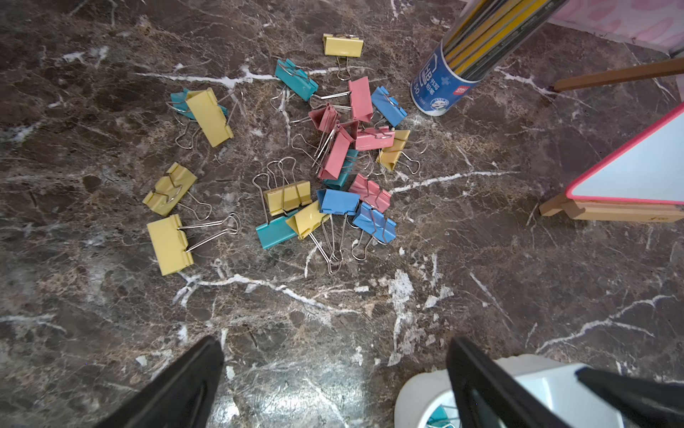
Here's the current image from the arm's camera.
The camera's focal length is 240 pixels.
Given the blue clip at [385, 103] and the yellow clip at [200, 100], the object closer to the gripper's fingertips is the yellow clip.
Carrying the yellow clip at [200, 100] to the pink clip at [359, 86] means a horizontal move to the right in the frame.
